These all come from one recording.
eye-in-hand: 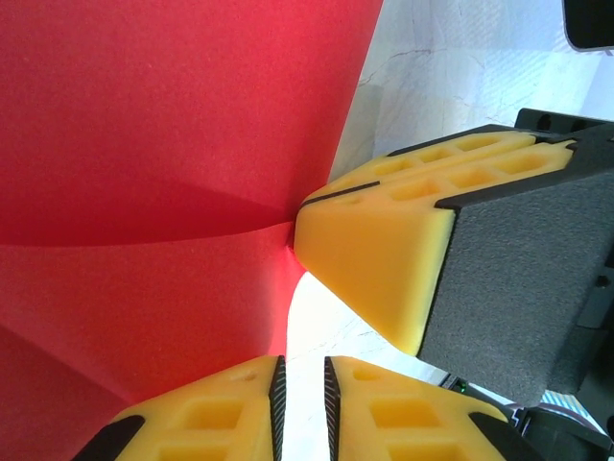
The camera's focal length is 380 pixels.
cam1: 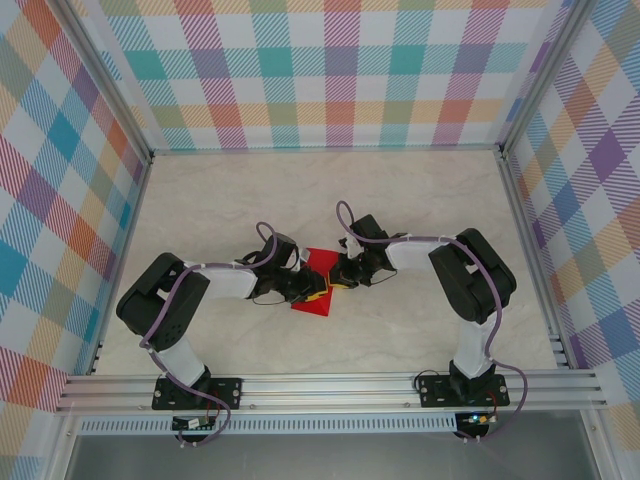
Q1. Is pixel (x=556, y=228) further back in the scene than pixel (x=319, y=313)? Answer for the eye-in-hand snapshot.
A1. No.

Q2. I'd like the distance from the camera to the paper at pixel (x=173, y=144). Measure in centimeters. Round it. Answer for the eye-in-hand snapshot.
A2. 7 cm.

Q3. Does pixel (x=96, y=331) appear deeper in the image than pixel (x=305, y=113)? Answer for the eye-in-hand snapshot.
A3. No.

